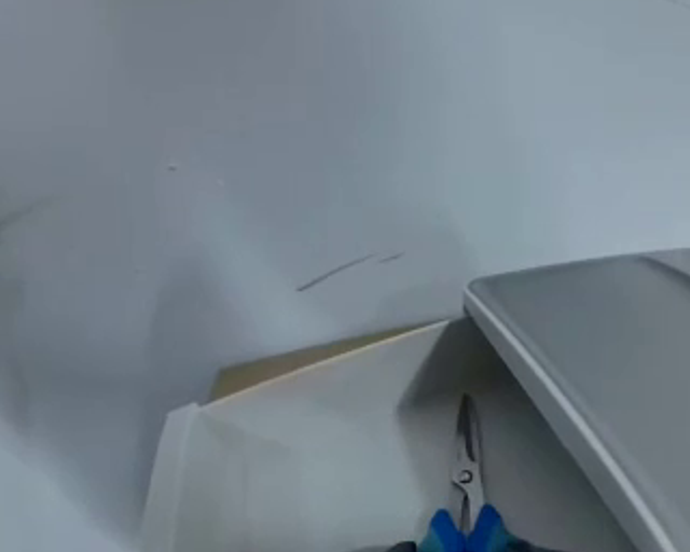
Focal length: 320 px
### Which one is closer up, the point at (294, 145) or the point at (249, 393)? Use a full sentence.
Checking the point at (294, 145) against the point at (249, 393), the one with less depth is the point at (249, 393).

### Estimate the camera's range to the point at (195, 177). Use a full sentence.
The camera's distance to the point at (195, 177) comes out to 10.7 in.

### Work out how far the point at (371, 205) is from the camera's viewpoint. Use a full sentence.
The point at (371, 205) is at a depth of 10.7 in.

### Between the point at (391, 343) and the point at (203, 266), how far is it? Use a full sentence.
From the point at (203, 266) to the point at (391, 343) it is 7.7 in.

